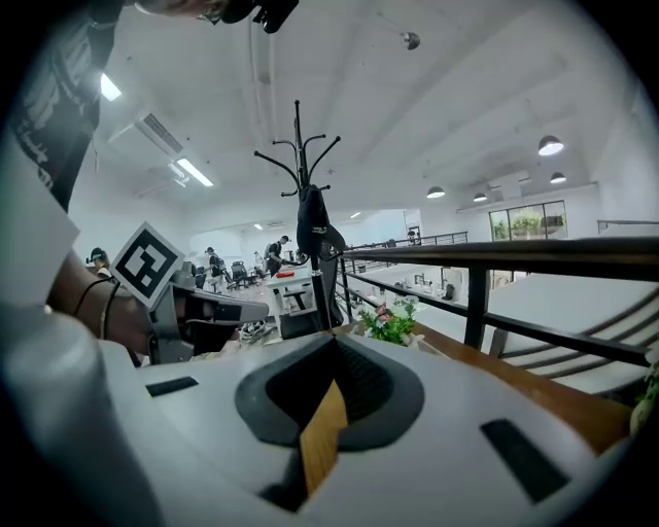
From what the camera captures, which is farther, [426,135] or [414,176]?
[414,176]

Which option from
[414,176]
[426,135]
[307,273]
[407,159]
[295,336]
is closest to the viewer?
[295,336]

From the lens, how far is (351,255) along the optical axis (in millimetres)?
1281

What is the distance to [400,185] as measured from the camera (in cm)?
418.0

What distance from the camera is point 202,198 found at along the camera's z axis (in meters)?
3.368

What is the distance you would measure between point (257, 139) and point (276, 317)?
318.4 centimetres

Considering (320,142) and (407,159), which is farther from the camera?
(407,159)

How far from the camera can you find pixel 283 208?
4.030 metres

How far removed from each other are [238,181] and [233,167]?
0.469 metres

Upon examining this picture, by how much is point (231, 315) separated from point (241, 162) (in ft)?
13.814

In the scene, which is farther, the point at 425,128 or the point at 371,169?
the point at 371,169

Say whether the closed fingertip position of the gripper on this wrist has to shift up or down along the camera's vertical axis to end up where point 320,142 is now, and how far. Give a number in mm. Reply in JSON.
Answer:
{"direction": "up", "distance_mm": 2687}

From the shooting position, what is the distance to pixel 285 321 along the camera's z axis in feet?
4.683

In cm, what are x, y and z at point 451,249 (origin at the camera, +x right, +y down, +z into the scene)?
(39.0, -3.1, 44.2)

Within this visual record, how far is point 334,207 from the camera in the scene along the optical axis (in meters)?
4.038

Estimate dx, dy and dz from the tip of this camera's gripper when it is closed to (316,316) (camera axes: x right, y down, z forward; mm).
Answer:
(-127, 406, 1085)

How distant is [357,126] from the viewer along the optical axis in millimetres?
2640

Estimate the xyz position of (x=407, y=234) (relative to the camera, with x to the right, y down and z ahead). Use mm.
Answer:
(2457, -829, 4868)

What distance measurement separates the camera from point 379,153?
3500mm

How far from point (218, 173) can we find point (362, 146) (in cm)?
364.9

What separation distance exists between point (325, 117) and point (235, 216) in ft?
10.822

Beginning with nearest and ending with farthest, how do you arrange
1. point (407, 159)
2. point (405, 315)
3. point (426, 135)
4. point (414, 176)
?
point (405, 315) → point (426, 135) → point (407, 159) → point (414, 176)

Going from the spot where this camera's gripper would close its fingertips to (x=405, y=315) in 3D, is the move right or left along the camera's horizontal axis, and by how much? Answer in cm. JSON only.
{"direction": "right", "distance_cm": 17.4}

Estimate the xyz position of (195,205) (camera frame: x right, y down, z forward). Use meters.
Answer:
(-3.864, -1.501, 3.368)

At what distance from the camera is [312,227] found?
1.856 feet

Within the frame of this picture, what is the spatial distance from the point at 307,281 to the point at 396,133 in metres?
3.672

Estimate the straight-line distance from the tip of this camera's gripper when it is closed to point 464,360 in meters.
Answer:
0.432
